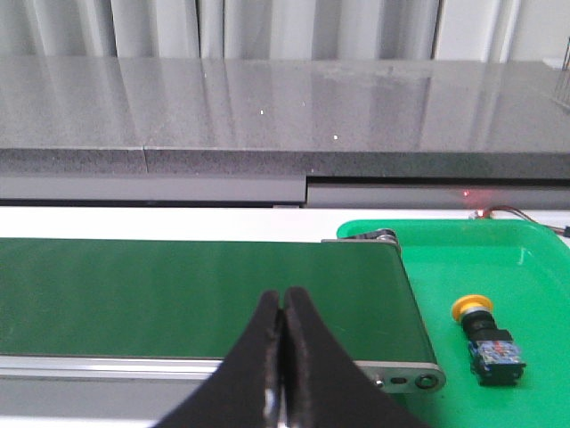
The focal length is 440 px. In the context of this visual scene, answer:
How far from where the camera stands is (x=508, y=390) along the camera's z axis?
0.373 m

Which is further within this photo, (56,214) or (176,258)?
(56,214)

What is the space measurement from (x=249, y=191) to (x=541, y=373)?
401mm

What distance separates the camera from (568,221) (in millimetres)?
607

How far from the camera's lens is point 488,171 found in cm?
59.4

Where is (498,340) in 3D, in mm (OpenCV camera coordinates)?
(186, 117, 380)

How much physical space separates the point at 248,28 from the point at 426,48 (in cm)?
43.9

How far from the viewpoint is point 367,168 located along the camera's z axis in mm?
596

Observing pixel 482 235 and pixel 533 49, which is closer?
pixel 482 235

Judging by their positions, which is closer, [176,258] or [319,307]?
[319,307]

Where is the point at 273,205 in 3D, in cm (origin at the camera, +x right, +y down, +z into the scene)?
(-1.2, 0.3, 64.5)

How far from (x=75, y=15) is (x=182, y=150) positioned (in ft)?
2.345

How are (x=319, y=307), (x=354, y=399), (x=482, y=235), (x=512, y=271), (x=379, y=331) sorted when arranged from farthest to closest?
(x=482, y=235) > (x=512, y=271) > (x=319, y=307) > (x=379, y=331) > (x=354, y=399)

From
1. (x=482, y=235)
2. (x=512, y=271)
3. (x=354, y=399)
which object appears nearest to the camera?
(x=354, y=399)

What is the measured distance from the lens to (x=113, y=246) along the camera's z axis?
1.432 ft

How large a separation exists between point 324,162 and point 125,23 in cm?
74.4

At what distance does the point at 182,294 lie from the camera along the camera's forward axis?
0.377m

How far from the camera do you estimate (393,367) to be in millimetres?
309

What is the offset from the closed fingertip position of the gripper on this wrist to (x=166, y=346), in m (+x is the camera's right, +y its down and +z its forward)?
(-0.089, 0.074, 0.211)

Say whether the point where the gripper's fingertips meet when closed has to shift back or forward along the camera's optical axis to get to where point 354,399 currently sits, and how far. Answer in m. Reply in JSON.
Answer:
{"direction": "back", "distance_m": 0.050}

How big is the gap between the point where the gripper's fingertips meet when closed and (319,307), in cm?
25.5

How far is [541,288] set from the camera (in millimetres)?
486

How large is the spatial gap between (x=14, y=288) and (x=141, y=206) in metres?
0.273

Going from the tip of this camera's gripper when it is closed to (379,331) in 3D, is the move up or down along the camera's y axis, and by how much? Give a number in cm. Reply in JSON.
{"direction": "down", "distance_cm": 6.6}

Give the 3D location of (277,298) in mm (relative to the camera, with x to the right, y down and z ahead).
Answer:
(-1, 23, 108)

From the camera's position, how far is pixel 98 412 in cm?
35.8

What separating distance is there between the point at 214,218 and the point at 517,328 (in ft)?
1.267
